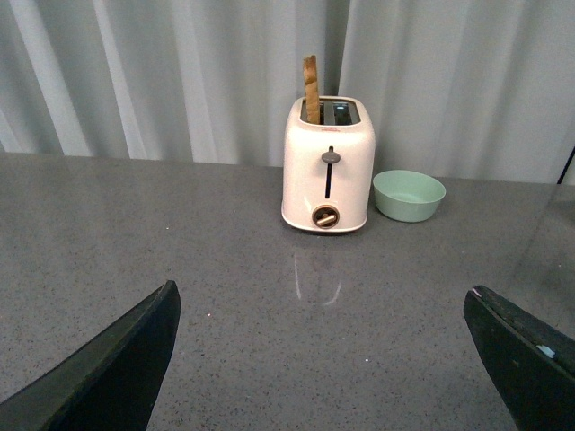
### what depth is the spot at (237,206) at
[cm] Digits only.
63.5

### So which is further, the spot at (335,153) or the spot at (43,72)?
spot at (43,72)

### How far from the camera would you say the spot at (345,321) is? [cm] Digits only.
41.1

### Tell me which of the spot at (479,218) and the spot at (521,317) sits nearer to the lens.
spot at (521,317)

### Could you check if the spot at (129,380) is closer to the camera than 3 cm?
No

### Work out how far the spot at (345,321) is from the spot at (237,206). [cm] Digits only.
30.6

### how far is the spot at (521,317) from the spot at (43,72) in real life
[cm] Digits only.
88.2

